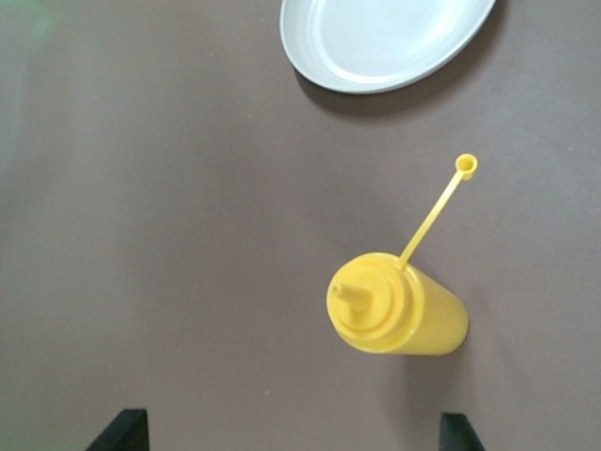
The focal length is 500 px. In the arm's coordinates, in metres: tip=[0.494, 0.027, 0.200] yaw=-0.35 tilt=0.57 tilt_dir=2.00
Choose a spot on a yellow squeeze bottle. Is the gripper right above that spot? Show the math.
Yellow squeeze bottle: at (388, 308)
Spot straight below the gripper: (435, 400)
Offset right in the picture: about 0.017 m, after correcting for the viewing angle (in raw pixels, the point is left of the landing spot)
Offset up in the picture: about 0.044 m
Picture right, in the arm's axes = (cos(yaw), sin(yaw)) = (cos(-0.35), sin(-0.35)) = (0.939, -0.343)
Picture up, in the arm's axes = (-sin(yaw), cos(yaw)) = (0.343, 0.939)
Move = offset right * picture right + offset up * picture up = 0.017 * (0.939, -0.343) + 0.044 * (0.343, 0.939) = (0.031, 0.035) m
Target = tip + move = (0.494, 0.027) + (0.031, 0.035) = (0.525, 0.062) m
Length of the move = sqrt(0.031^2 + 0.035^2) = 0.047 m
Lined up (within 0.02 m)? 0.047 >= 0.02, so no
